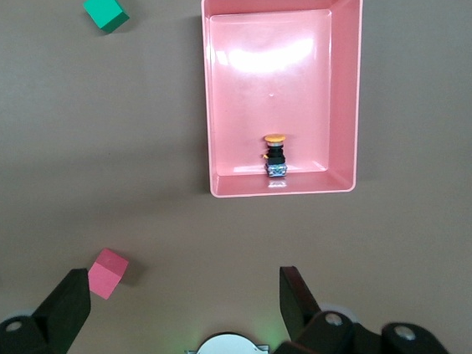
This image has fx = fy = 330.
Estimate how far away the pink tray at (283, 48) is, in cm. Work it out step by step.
Real span ≈ 25.6 cm
Edges: (206, 95), (358, 88)
Span in the image = √((358 − 206)² + (95 − 88)²) = 152 px
Distance from the camera = focal length × real span ÷ span in the image = 330 × 25.6 ÷ 152 = 55.6 cm
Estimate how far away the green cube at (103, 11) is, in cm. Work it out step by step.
Real span ≈ 5.1 cm
Edges: (94, 19), (117, 1)
Span in the image = √((117 − 94)² + (19 − 1)²) = 29 px
Distance from the camera = focal length × real span ÷ span in the image = 330 × 5.1 ÷ 29 = 58.0 cm
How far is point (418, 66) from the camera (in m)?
0.586
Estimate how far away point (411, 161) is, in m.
0.625
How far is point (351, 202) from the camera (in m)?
0.646
